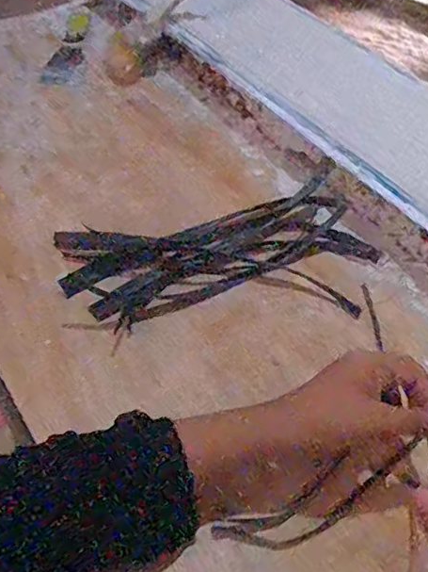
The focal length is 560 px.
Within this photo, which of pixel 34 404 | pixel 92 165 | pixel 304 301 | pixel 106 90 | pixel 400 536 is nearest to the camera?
pixel 400 536

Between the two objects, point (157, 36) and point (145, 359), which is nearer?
point (145, 359)

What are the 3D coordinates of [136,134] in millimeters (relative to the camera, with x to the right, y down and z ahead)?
(-99, -195, 713)

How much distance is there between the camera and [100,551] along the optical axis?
38.5 cm

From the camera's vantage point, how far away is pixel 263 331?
515 millimetres

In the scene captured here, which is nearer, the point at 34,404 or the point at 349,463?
the point at 349,463

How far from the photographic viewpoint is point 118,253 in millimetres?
548

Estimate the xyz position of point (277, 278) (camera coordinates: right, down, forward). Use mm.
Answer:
(63, -8, 554)

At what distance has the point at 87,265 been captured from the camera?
54.4cm

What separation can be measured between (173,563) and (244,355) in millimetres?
176

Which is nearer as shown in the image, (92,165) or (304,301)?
(304,301)

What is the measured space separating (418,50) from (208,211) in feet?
7.94

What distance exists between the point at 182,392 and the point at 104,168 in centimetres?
31.6

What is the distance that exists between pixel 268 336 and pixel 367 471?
0.14 metres

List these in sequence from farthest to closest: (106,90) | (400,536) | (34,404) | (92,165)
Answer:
(106,90), (92,165), (34,404), (400,536)

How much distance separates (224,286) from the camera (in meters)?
0.54

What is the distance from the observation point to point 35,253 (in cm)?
55.8

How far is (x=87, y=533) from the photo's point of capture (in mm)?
387

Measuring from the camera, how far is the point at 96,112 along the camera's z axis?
2.406ft

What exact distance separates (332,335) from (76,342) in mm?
232

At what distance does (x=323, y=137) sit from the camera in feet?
2.02

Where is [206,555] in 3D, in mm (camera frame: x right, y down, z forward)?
(-5, 189, 399)

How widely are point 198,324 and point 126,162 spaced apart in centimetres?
26.1
